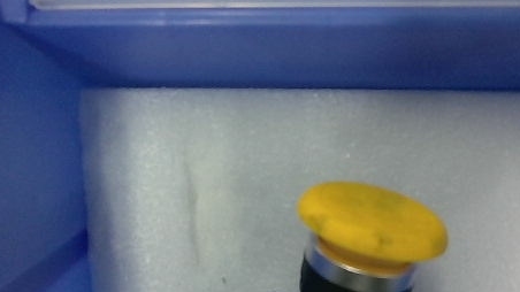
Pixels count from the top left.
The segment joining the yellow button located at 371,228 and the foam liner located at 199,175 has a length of 7.5 cm.
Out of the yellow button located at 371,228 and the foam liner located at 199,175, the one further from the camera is the foam liner.
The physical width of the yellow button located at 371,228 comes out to 3.8 cm.
